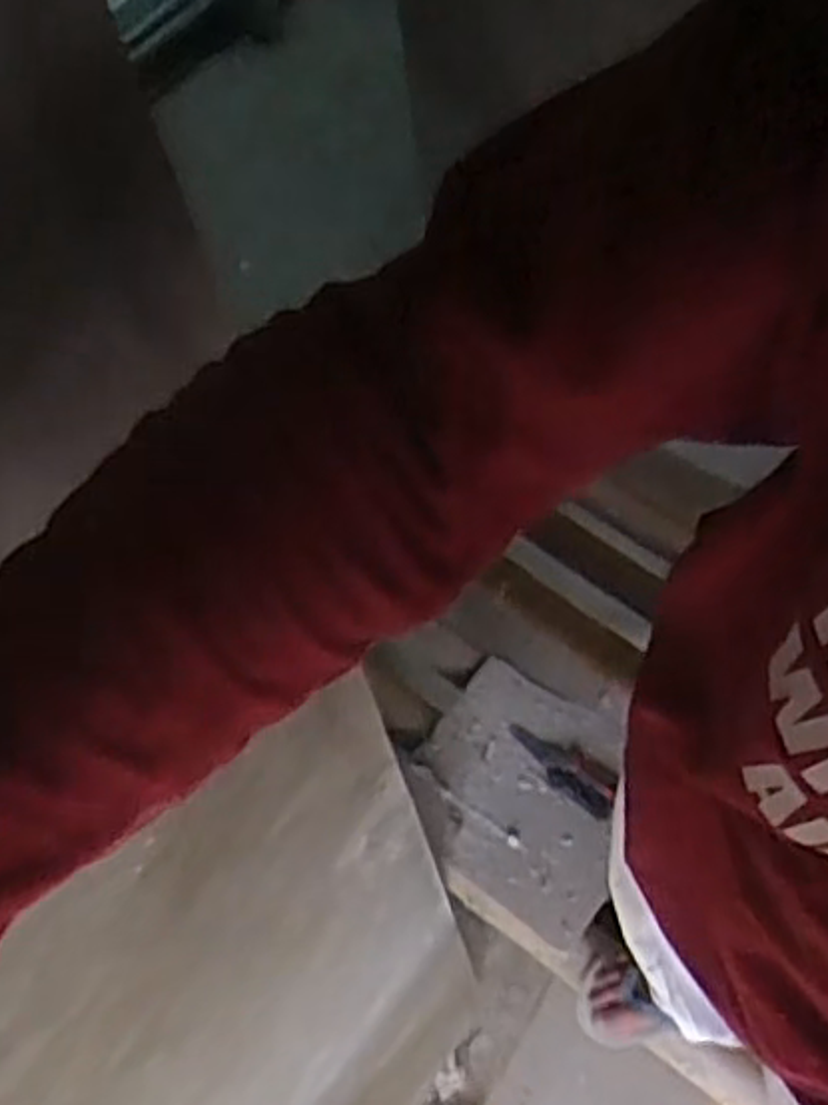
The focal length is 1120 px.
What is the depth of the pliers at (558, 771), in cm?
150.3
